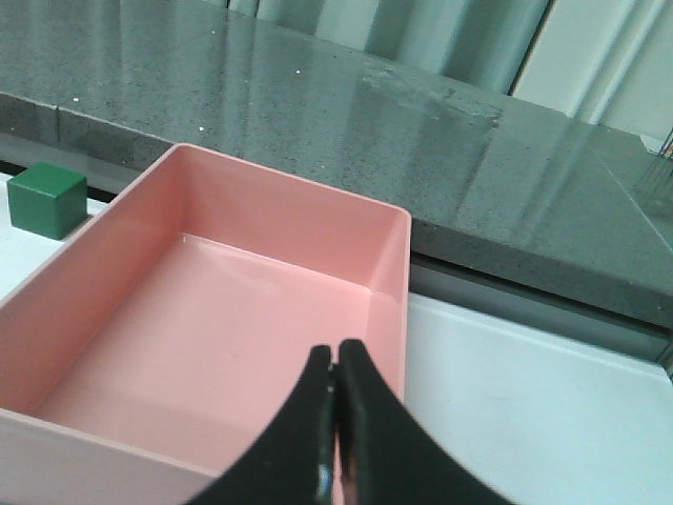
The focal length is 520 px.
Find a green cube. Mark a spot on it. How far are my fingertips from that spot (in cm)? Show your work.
Where the fingertips would meet: at (346, 382), depth ~ 11.7 cm
Green cube: at (47, 194), depth ~ 47.9 cm
Forward = object depth - fingertip depth = 47.9 - 11.7 = 36.2 cm
Right of the fingertips ~ -26.4 cm
Down from the fingertips ~ -7.4 cm
Distance = sqrt(forward**2 + right**2 + down**2) = sqrt(36.2**2 + (-26.4)**2 + (-7.4)**2) = 45.4 cm
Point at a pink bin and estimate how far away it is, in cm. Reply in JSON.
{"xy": [160, 339], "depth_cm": 42.8}
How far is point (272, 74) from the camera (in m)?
0.788
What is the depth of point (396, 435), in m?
0.076
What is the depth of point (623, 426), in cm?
49.1
